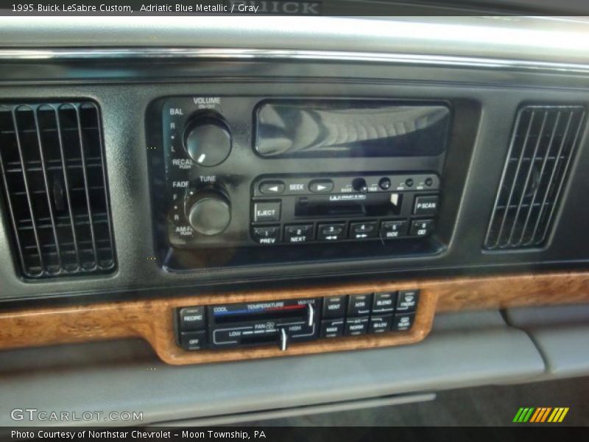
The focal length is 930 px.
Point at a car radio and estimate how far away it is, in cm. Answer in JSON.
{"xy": [301, 169], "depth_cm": 57.1}
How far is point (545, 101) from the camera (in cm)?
58.3
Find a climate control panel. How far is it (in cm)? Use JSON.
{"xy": [295, 320], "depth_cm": 62.9}
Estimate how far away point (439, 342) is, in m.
0.681
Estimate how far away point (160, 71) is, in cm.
51.5
